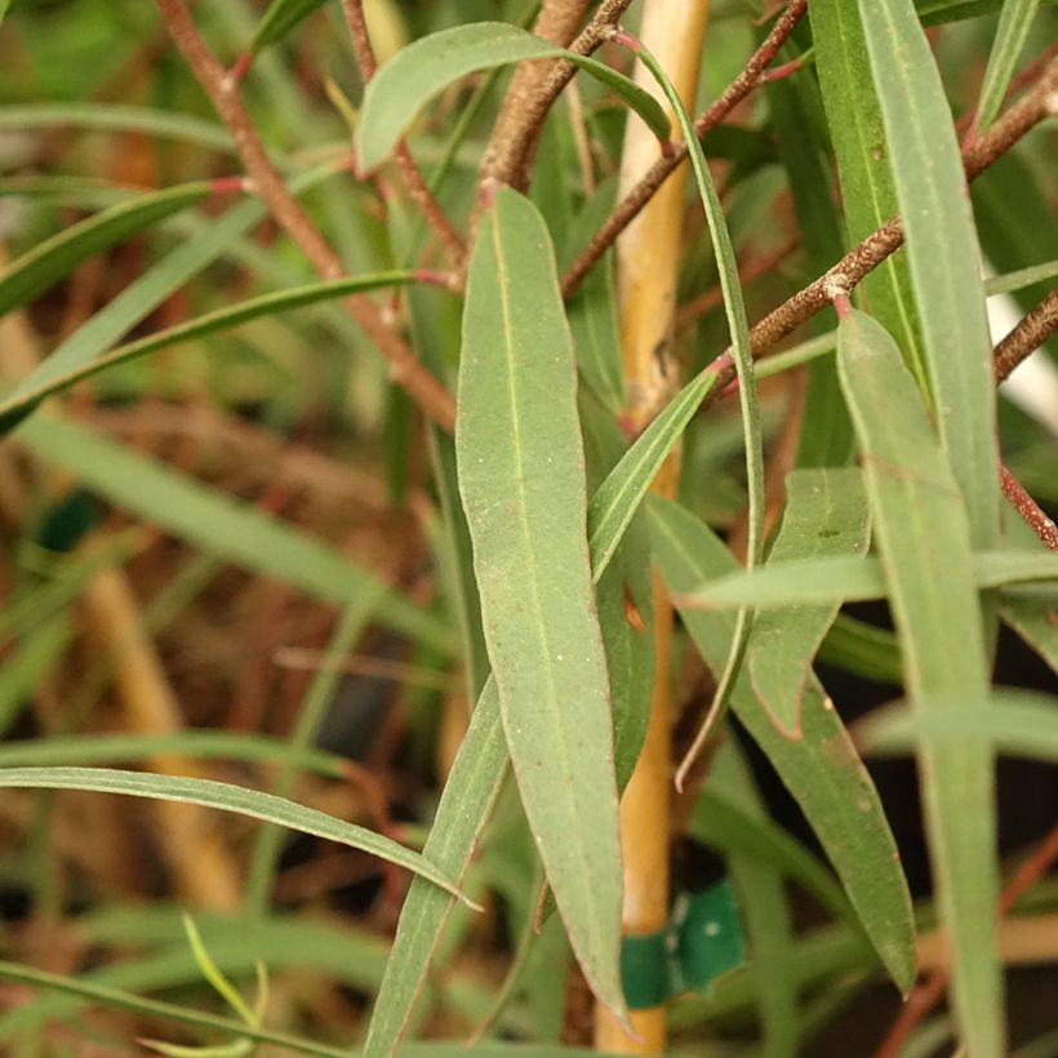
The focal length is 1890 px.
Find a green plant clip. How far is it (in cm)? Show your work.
Location: (684, 948)
Edge pixels: (625, 996), (736, 906)
Size in pixels = sqrt((736 - 625)^2 + (996 - 906)^2) = 143 px
Actual size: about 2.3 cm
Depth = focal length * actual size / size in pixels = 1890 * 2.3 / 143 = 30.4 cm
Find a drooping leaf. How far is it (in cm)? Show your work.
Location: (539, 576)
Edge pixels: (501, 195), (617, 1014)
Size in pixels = sqrt((617 - 501)^2 + (1014 - 195)^2) = 827 px
Actual size: about 10.2 cm
Depth = focal length * actual size / size in pixels = 1890 * 10.2 / 827 = 23.3 cm
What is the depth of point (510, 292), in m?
0.259
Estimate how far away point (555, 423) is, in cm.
24.2
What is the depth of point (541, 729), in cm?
22.2
